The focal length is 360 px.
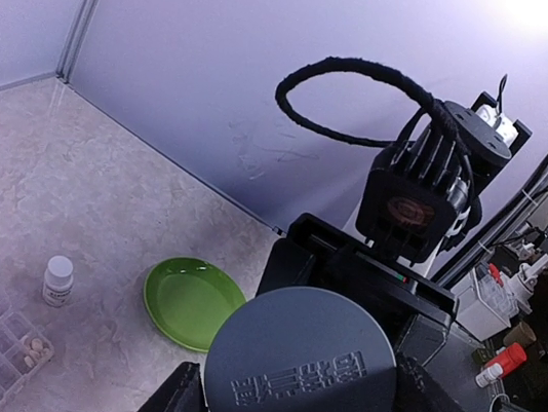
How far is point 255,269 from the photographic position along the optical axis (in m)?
0.598

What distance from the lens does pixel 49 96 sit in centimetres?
62.9

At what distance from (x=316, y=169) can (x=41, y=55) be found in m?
0.665

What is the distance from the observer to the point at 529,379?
2.365 meters

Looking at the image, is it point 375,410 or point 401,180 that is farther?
point 401,180

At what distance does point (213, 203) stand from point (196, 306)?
249 mm

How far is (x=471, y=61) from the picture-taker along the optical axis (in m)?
0.552

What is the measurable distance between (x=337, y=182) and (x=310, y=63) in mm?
242

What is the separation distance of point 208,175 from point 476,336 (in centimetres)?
77.7

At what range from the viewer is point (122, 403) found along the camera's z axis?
0.322 m

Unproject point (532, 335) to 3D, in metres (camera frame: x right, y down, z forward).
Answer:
(2.370, 1.224, 2.616)

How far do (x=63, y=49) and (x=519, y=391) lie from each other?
11.157ft

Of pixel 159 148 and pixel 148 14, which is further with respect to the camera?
pixel 159 148

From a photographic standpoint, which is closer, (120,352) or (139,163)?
(120,352)

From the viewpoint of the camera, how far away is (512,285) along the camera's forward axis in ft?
3.602

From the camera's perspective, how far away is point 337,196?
73.7 cm

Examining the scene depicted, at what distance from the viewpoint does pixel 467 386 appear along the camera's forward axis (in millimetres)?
628

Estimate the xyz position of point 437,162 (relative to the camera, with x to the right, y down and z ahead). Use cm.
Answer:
(5.6, -1.5, 11.4)

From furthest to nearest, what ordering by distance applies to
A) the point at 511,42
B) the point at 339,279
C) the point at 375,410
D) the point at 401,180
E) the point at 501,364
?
1. the point at 501,364
2. the point at 511,42
3. the point at 339,279
4. the point at 401,180
5. the point at 375,410

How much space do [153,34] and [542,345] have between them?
3.703 m

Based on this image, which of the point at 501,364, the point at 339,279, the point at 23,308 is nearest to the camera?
the point at 339,279

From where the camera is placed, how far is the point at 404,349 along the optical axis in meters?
0.146

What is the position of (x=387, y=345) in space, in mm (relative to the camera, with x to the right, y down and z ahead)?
(29, 36, 86)
